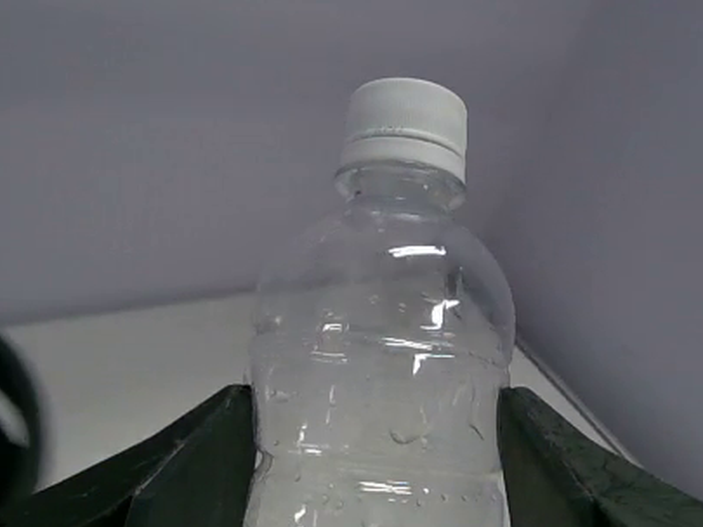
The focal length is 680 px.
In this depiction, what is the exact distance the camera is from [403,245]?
0.14 metres

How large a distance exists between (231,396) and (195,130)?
528 mm

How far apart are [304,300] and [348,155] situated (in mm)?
40

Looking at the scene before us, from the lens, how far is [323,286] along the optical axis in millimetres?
138

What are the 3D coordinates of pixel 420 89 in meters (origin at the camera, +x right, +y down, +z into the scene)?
(0.016, -0.040, 0.160)

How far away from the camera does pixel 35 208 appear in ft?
1.97

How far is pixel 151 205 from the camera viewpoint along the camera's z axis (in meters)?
0.65

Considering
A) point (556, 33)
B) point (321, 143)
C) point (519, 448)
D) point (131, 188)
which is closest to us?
point (519, 448)

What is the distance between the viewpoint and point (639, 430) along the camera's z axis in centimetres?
73.7

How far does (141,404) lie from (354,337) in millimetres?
517

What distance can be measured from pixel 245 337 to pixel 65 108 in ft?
0.90

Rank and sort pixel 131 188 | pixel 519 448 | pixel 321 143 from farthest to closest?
pixel 321 143 → pixel 131 188 → pixel 519 448

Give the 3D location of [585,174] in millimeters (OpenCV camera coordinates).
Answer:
(271, -103, 777)

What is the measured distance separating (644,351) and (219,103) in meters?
0.51

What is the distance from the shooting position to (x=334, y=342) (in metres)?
0.13

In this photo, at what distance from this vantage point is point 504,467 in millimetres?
139

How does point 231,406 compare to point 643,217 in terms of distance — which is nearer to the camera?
point 231,406

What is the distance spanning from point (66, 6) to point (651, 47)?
54.4 centimetres

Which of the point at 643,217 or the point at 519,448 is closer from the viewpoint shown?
the point at 519,448

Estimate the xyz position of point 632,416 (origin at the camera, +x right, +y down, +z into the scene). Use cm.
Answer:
(32.2, 17.5, 74.3)

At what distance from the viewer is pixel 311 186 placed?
2.408 ft

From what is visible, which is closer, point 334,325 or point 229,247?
point 334,325

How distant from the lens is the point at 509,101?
2.607 ft
